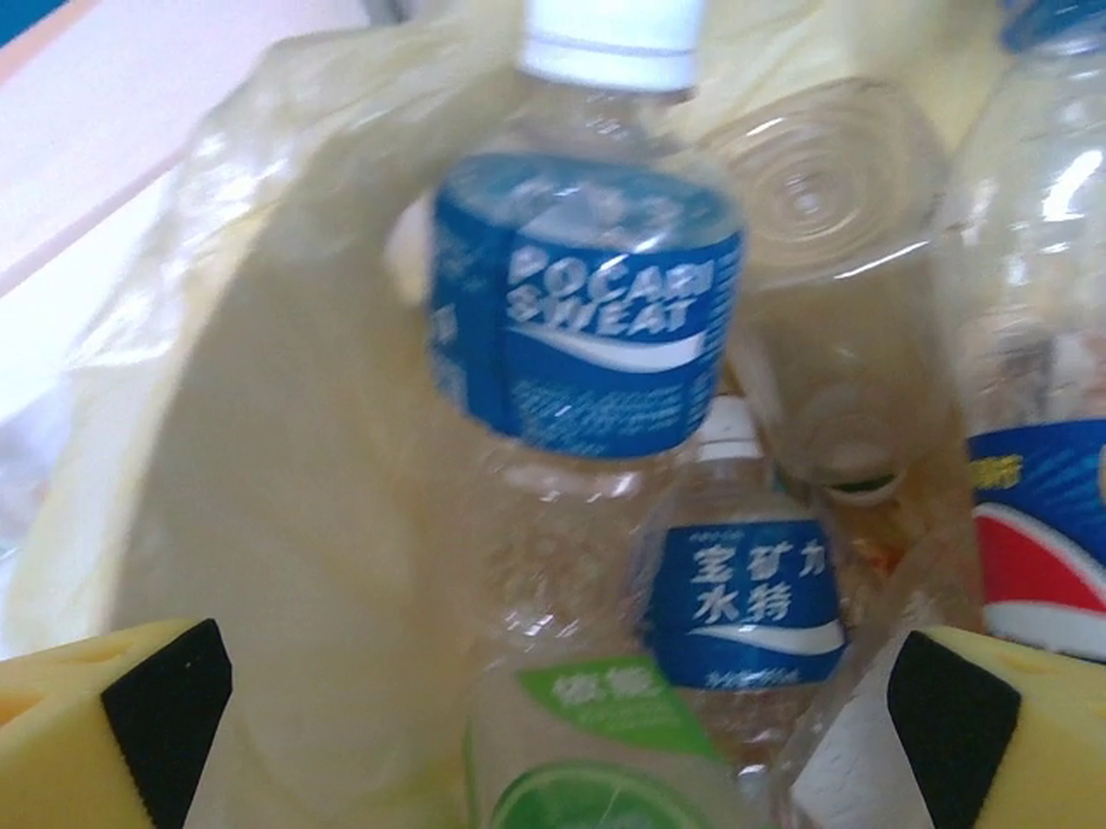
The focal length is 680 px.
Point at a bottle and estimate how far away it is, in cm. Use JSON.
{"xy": [590, 232], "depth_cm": 11.7}
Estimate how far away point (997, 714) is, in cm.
7.3
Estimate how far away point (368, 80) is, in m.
0.115
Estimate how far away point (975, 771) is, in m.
0.077
